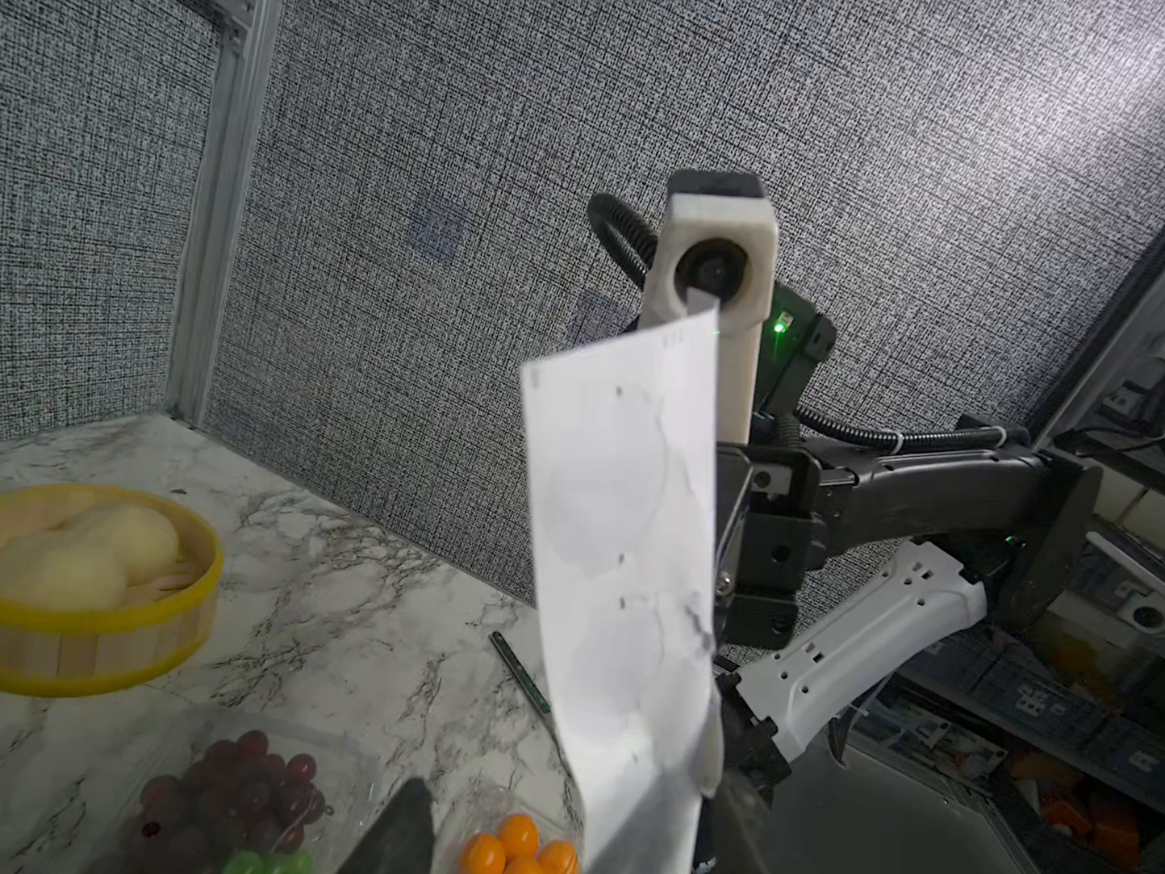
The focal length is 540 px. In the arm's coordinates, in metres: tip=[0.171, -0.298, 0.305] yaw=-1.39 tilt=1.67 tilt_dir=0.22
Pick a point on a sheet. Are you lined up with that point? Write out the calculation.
Sheet: at (627, 545)
Spot straight below the gripper: below the image
Offset right in the image ~ -0.008 m
Offset up in the image ~ 0.006 m
Image right, in the arm's axes = (cos(yaw), sin(yaw)) = (cos(-1.39), sin(-1.39)) = (0.180, -0.984)
Image up, in the arm's axes = (-sin(yaw), cos(yaw)) = (0.984, 0.180)
Move = offset right * image right + offset up * image up = -0.008 * (0.180, -0.984) + 0.006 * (0.984, 0.180) = (0.004, 0.009) m
New position = tip + move = (0.171, -0.298) + (0.004, 0.009) = (0.175, -0.289) m
Length of the move = sqrt(0.004**2 + 0.009**2) = 0.010 m
Lined up (within 0.02 m)? 0.010 < 0.02, so yes
